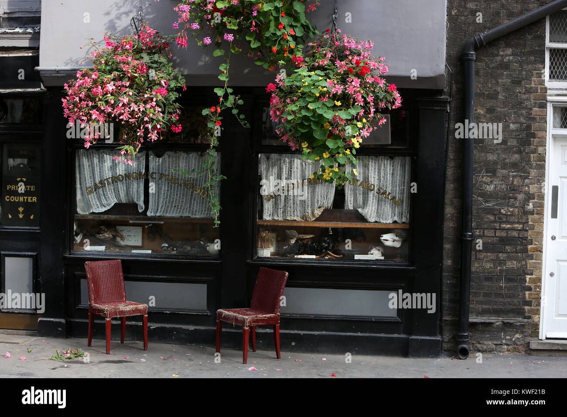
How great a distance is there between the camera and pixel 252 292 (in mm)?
6887

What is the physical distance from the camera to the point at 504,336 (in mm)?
6848

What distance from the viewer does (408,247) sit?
6.92 metres

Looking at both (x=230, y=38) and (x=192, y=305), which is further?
(x=192, y=305)

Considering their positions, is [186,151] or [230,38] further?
[186,151]

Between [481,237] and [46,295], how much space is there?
5.48 m

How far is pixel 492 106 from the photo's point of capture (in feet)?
22.4

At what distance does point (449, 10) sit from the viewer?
6824 millimetres

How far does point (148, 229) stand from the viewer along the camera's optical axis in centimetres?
732

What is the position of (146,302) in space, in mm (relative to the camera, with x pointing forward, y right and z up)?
(7160, -1743, -1200)

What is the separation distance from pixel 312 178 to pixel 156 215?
217 centimetres

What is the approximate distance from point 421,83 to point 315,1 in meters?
1.51

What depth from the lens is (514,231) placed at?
682 centimetres

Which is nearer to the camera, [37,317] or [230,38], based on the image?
[230,38]

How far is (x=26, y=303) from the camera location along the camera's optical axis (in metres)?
7.35

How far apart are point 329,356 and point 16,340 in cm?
386

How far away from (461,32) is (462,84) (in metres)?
0.63

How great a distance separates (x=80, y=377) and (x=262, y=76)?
380cm

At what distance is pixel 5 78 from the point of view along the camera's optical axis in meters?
7.25

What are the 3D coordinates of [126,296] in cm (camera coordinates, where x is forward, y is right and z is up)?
(716, -200, -112)

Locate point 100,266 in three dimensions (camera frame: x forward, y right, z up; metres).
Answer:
(6.77, -2.19, -0.70)
